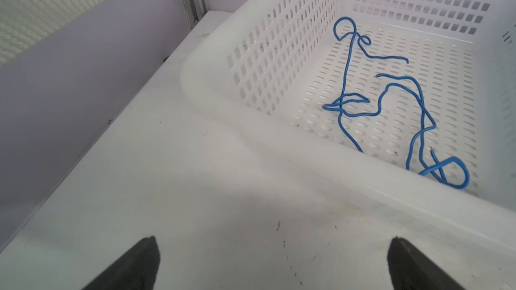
In the wrist view, the vertical jog that puts the tool tip in line with the white basket at pixel [498, 21] is 61mm up.
In the pointing direction, the distance still to close between the jaws and the white basket at pixel [498, 21] is 244mm.
The left/right displacement of the white basket at pixel [498, 21] relative to the tool tip is 280mm to the right.
